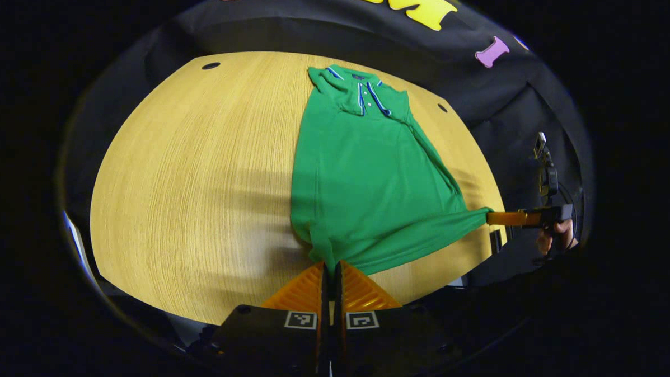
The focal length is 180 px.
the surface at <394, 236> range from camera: 20.3 centimetres.
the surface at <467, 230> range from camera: 23.3 centimetres.
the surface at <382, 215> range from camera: 22.9 centimetres.
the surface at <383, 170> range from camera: 26.7 centimetres.
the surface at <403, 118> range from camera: 35.9 centimetres.
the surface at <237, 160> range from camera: 20.8 centimetres.
